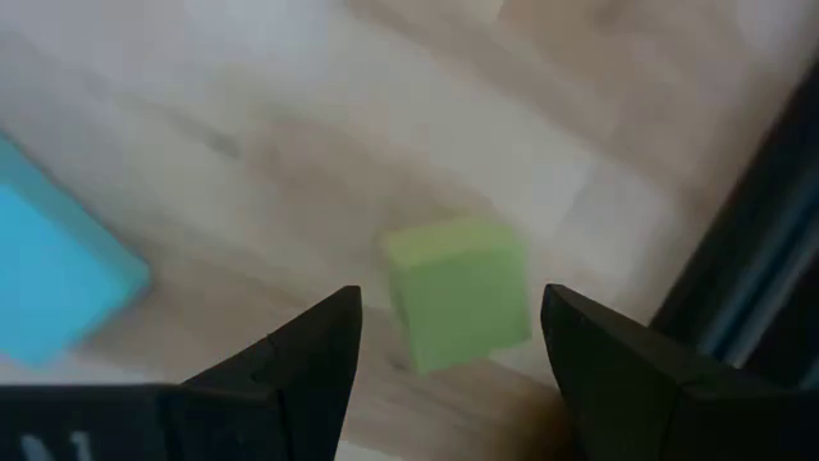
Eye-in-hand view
Wrist-cam up/down from the gripper axis toward the lime green cube @ <457, 293> = up
in-hand camera vertical offset from the gripper axis to the light blue bar @ <58, 268> (centimeters; positive means down) = -2.0
lateral correction for the dark frame rail @ <756, 277> = right
gripper advance needed to reach the dark frame rail @ <756, 277> (centimeters) = 1.6
the light blue bar @ <58, 268> left-right offset relative to the gripper (centimeters; use signs: + is right) = -8.3
